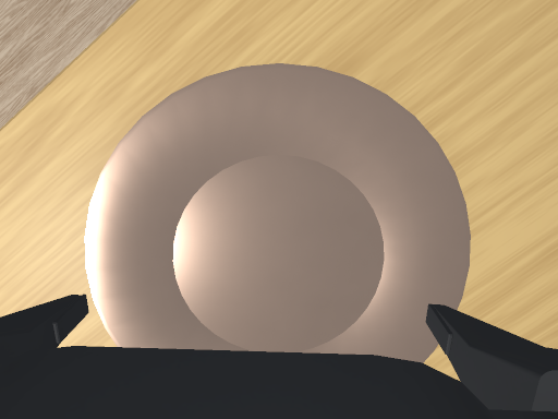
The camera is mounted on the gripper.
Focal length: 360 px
Relative to the camera, the plate at (x=277, y=220) sits at a depth of 25.3 centimetres.
In camera coordinates, the point at (x=226, y=294) has a depth of 26.6 centimetres.
Measured in 3D, the distance from the plate at (x=277, y=220) to the point at (x=410, y=338) is 13.1 centimetres.
